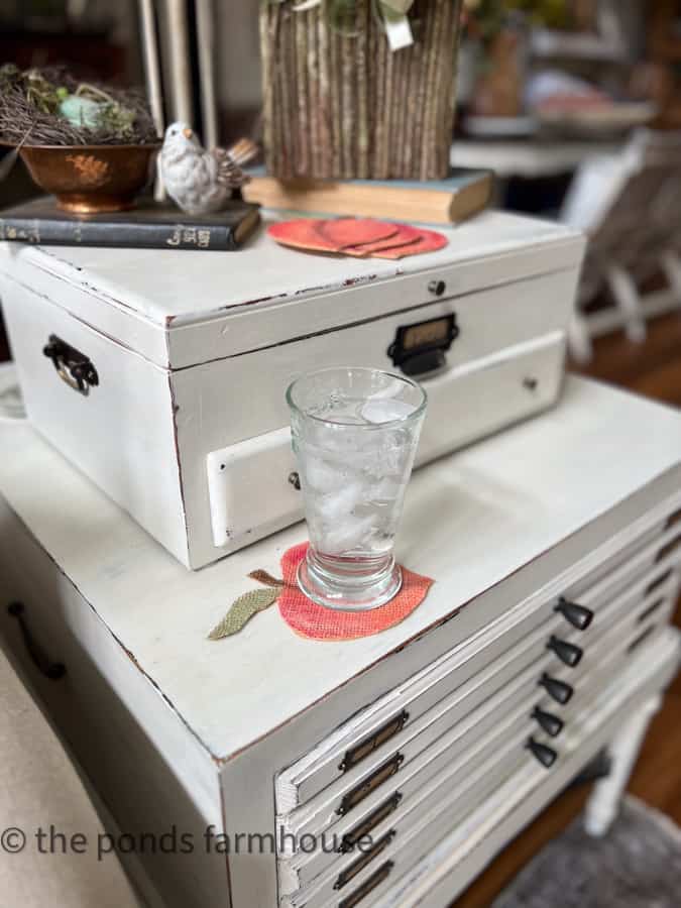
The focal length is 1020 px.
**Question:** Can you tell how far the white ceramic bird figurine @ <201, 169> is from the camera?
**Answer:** 78.7 centimeters

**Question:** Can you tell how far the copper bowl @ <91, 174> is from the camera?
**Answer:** 77.5 centimeters

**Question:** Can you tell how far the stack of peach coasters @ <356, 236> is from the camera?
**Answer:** 79.5 centimeters

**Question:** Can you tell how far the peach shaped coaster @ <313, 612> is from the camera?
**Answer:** 67.6 centimeters

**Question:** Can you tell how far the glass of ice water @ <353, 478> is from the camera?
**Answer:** 63.5 centimeters

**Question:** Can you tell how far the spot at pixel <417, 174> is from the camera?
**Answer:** 90.2 centimeters

